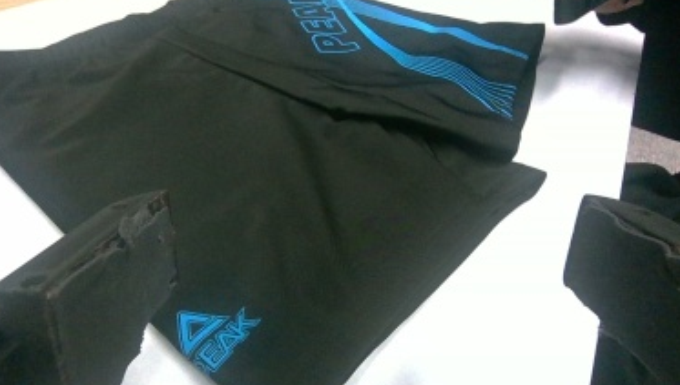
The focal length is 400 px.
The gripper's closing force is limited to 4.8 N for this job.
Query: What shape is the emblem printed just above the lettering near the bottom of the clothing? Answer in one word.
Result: Triangle
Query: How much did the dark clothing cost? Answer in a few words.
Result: Can't tell from the photo.
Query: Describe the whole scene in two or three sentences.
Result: A dark piece of clothing with bright blue printed lettering and stripes lies spread on a white surface. Black gripper fingers reach in from the left and right edges of the view. More dark material and a patch of grey floor can be seen at the right.
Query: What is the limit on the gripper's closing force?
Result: The closing force is limited to 4.8 N.
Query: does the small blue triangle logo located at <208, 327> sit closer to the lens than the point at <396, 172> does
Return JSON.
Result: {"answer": true}
